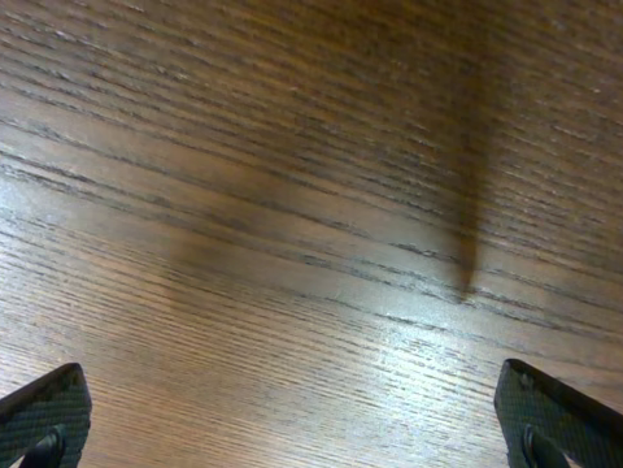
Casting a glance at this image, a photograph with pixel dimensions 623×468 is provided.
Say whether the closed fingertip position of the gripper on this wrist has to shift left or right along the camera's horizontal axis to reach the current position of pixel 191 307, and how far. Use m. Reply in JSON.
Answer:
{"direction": "left", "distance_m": 0.027}

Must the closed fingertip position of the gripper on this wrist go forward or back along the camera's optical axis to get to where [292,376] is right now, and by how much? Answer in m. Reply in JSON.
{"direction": "forward", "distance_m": 0.026}

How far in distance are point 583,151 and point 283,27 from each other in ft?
0.215

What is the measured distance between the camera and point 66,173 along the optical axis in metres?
0.090

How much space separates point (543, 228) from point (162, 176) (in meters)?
0.086

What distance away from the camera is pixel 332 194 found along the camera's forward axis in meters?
0.093

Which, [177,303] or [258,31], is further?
[177,303]

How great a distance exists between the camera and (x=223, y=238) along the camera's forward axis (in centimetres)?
9.9

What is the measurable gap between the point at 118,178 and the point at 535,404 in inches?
3.82

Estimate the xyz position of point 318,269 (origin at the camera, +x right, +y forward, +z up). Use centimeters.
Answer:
(0.2, 10.3, -0.9)

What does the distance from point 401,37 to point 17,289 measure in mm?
110

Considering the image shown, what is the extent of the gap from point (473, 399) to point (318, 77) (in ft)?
0.334

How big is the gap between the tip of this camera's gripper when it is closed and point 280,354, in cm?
2.2

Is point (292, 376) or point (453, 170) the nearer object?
point (453, 170)

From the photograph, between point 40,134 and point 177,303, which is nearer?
point 40,134

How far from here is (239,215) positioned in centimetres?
9.5

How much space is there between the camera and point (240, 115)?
0.277 feet

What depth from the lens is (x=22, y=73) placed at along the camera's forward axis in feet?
0.263

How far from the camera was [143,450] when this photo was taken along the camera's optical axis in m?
0.139

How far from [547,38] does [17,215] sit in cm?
11.7

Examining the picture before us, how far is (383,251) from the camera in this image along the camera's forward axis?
0.100 metres

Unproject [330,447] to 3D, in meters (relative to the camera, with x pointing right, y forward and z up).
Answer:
(0.006, 0.137, -0.070)

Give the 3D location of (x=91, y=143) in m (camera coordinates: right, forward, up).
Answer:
(-0.047, 0.087, 0.019)

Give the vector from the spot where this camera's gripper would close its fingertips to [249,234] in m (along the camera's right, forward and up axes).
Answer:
(-0.010, 0.003, 0.034)

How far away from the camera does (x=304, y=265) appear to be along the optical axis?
0.335 feet
